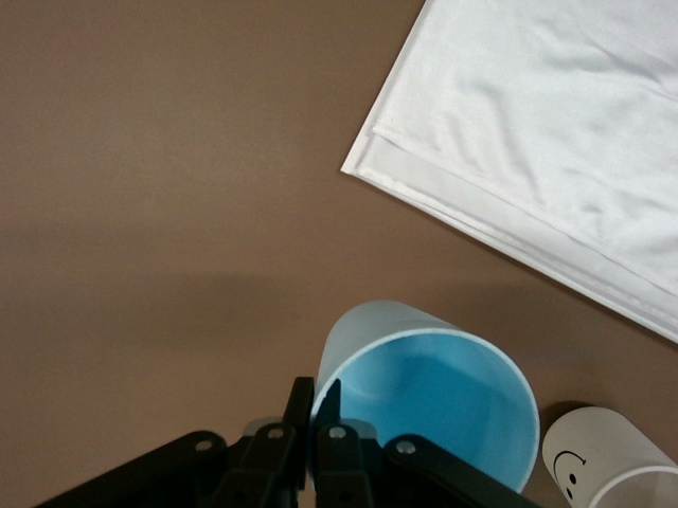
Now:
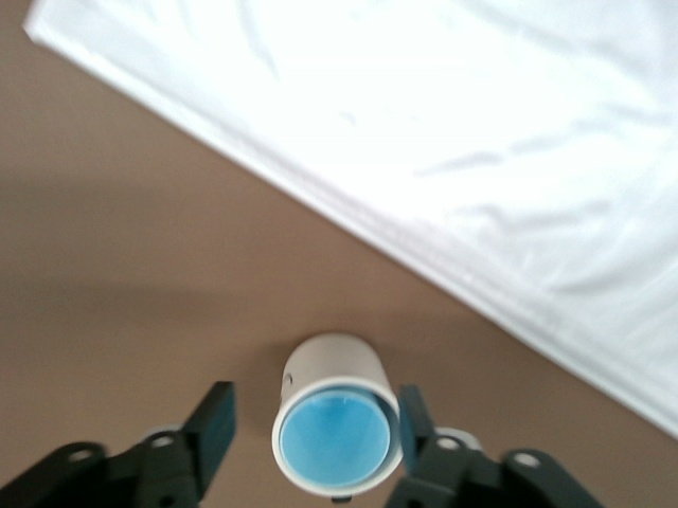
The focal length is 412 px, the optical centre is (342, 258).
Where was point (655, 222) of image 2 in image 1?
out of view
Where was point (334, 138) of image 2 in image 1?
[581, 227]
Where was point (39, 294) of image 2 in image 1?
hidden
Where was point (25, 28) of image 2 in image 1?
[341, 167]
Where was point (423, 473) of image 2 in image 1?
on the gripper
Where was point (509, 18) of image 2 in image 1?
out of view
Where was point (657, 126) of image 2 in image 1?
out of view
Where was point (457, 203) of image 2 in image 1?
out of view
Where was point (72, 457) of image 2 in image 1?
on the gripper
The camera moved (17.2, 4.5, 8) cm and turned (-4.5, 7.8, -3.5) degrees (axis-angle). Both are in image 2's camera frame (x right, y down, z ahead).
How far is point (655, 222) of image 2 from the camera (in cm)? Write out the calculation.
In image 1: out of view, so can't triangulate
Estimated depth ≈ 34.4 cm
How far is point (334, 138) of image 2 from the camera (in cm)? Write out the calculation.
In image 1: (581, 227)
Lens distortion: small
Without the rotation = (581, 227) rotated by (4.5, -7.8, 3.5) degrees = (515, 210)
Disparity in x = 515 - 334 = 181 px
Pixels from centre = 515 - 342 = 173 px
Depth = (focal length * move right - pixels from centre * move ahead) / disparity = (412 * 17.2 - 173 * 8) / 181 = (7086.4 - 1384) / 181 = 5702.4 / 181 = 31.5 cm
